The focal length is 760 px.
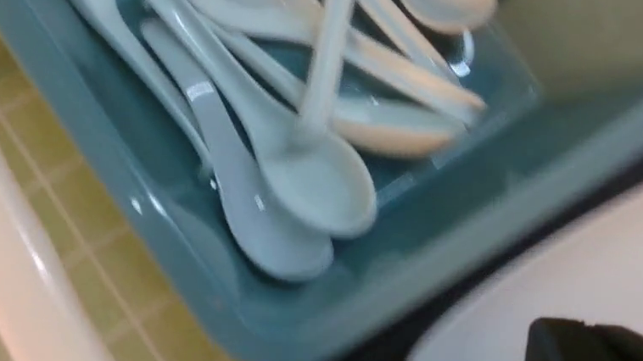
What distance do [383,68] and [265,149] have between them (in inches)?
2.61

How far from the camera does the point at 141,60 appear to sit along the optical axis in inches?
13.19

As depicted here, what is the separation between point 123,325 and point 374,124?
14.0 cm

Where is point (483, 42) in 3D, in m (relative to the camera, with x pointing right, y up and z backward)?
(0.078, 0.066, -0.369)

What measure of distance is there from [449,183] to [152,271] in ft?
0.448

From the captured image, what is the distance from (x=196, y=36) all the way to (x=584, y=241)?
197 mm

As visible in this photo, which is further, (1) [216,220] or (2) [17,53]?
(1) [216,220]

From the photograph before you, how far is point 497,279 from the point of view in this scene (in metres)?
0.343

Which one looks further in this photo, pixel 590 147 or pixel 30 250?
pixel 590 147

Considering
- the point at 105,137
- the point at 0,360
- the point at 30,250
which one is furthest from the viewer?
the point at 0,360

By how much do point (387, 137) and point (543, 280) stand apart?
0.312ft

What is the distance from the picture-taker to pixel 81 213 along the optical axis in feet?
1.113

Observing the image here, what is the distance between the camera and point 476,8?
1.173 ft

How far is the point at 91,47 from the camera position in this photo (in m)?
0.331

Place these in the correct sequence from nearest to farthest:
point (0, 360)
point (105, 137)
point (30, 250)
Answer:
point (30, 250) → point (105, 137) → point (0, 360)

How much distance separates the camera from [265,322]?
0.263 metres

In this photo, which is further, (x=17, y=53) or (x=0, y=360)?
(x=0, y=360)

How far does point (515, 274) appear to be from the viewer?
34.4cm

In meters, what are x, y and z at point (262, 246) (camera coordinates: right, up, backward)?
(-0.025, -0.027, -0.319)

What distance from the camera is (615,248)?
1.158ft

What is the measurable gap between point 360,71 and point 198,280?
5.45 inches

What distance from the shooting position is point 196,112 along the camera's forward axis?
33.5 centimetres

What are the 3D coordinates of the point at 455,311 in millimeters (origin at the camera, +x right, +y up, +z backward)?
(59, -58, -341)
